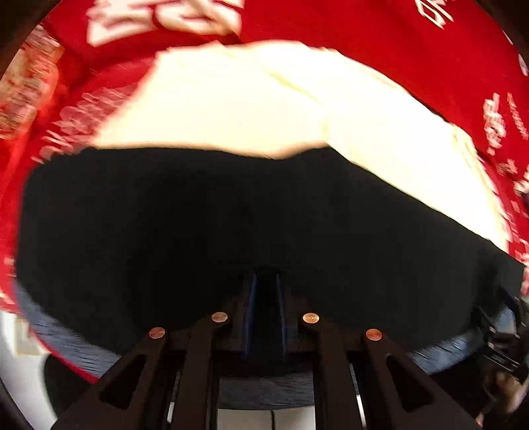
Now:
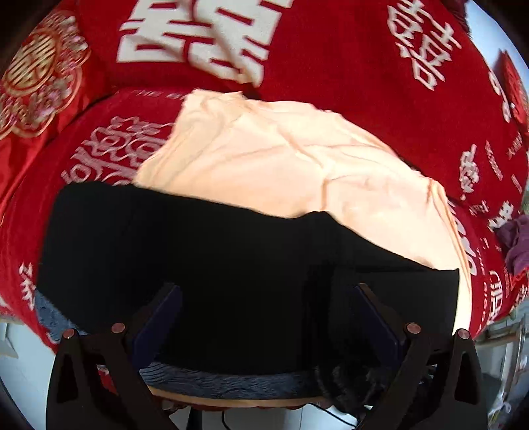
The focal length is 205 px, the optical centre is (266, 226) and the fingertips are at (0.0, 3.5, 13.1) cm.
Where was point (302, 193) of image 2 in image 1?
[293, 130]
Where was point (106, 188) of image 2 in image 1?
[67, 157]
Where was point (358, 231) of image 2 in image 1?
[375, 175]
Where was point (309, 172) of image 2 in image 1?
[304, 109]
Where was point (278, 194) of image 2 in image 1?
[260, 132]
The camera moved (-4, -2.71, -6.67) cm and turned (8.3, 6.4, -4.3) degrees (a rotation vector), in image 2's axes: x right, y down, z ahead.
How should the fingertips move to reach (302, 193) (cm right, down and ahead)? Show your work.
In image 1: (293, 130)
Lens distortion: too large to triangulate
Depth ≈ 29.5 cm
Right of the camera ≈ 5.3 cm
Down from the camera ≈ -4.9 cm
Offset = (right, down, depth) − fingertips = (5.3, -4.9, 29.5) − (0.0, 3.5, 13.1) = (5.3, -8.4, 16.4) cm
Between the fingers? no
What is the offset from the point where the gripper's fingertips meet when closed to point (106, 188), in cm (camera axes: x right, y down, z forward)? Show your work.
In image 1: (67, 157)
Lens distortion: too large to triangulate
Depth ≈ 18.6 cm
Right of the camera ≈ -18.9 cm
Down from the camera ≈ -4.6 cm
Offset = (right, down, depth) − fingertips = (-18.9, -4.6, 18.6) − (0.0, 3.5, 13.1) = (-18.9, -8.1, 5.5) cm
Between the fingers? no
